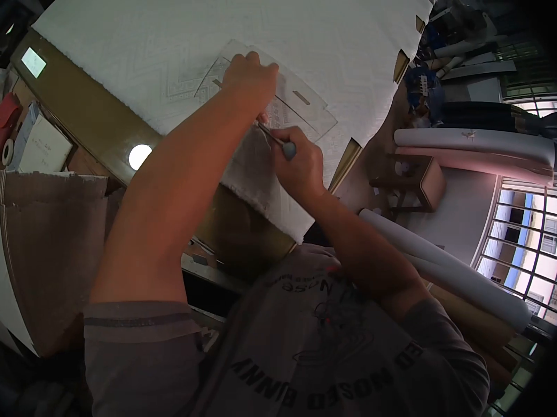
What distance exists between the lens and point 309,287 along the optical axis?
303 mm

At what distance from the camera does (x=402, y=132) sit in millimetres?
1505

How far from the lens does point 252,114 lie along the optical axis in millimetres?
244

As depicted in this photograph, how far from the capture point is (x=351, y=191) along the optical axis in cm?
145.8

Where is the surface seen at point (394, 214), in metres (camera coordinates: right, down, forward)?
(0.970, 0.054, 1.602)

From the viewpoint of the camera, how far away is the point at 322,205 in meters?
0.318

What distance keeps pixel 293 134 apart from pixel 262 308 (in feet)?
0.817

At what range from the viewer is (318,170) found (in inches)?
12.69

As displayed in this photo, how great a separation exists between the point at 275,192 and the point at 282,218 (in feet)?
0.172

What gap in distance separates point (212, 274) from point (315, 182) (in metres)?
0.272

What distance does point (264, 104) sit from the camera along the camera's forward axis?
26.6cm

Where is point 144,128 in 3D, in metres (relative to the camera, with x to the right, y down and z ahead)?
(-0.241, -0.148, 0.315)

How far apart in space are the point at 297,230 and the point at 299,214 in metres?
0.033

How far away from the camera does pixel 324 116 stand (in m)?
0.407

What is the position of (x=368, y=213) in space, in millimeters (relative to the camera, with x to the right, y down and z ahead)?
(670, 39, 1483)

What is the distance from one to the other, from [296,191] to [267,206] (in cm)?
8.7

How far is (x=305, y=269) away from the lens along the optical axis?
367 millimetres

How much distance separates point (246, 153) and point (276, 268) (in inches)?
8.59
